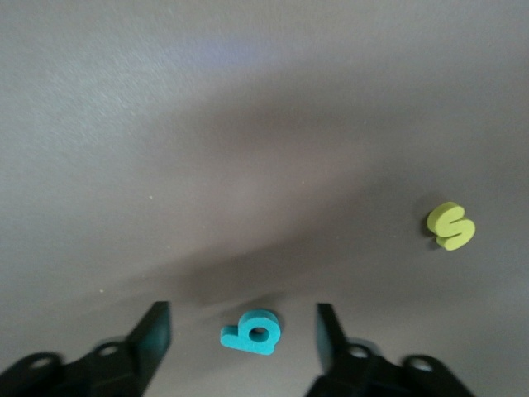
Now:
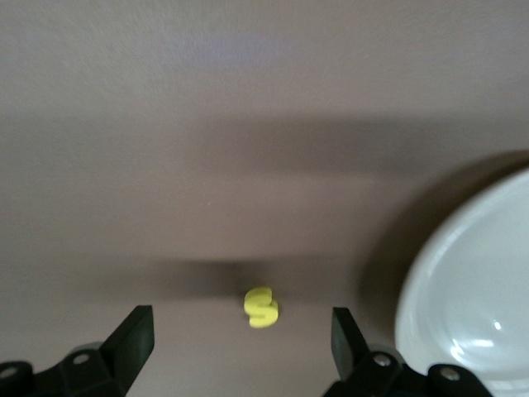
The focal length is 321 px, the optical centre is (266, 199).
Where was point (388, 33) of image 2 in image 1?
out of view
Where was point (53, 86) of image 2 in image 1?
[165, 49]
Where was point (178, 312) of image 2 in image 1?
[360, 268]
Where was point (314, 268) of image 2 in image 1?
[496, 159]
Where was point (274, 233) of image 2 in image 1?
[443, 134]
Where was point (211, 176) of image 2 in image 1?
[360, 91]
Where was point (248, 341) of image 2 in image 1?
[442, 275]
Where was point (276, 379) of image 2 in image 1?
[482, 308]
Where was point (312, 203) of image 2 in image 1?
[477, 81]
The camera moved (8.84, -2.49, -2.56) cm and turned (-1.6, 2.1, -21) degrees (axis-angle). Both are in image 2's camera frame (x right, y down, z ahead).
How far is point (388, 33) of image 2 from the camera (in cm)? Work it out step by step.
In image 1: out of view, so can't triangulate
Depth: about 15.9 cm
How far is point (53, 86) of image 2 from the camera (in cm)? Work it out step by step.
In image 1: (165, 49)
Lens distortion: small
With the camera's turn undone = (165, 49) rotated by (1.6, -2.1, 21) degrees = (214, 7)
Disparity in x = 214 - 53 = 161 px
Pixels from centre = 214 - 266 = -52 px
Depth = (focal length * move right - pixels from centre * move ahead) / disparity = (321 * 8.84 - (-52) * (-2.56)) / 161 = (2837.64 - 133.12) / 161 = 2704.52 / 161 = 16.8 cm
